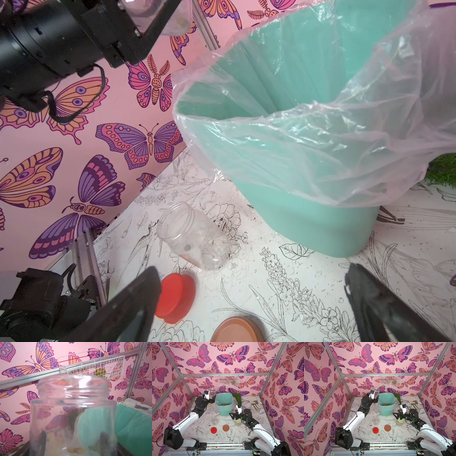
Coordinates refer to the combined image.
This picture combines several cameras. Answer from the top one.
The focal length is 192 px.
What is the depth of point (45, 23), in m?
0.179
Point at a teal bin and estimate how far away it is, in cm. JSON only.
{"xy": [309, 231], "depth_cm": 25.2}
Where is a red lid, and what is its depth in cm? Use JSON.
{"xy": [176, 295], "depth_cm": 32.9}
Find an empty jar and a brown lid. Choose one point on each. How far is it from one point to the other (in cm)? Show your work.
Empty jar: at (192, 235), depth ~ 29.6 cm
Brown lid: at (237, 330), depth ~ 27.2 cm
Gap across the image ~ 13.6 cm
Depth gap = 29.6 - 27.2 = 2.4 cm
Total distance = sqrt(gap across the image**2 + depth gap**2) = sqrt(13.6**2 + 2.4**2) = 13.8 cm
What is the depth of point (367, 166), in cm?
10.9
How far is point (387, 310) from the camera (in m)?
0.068
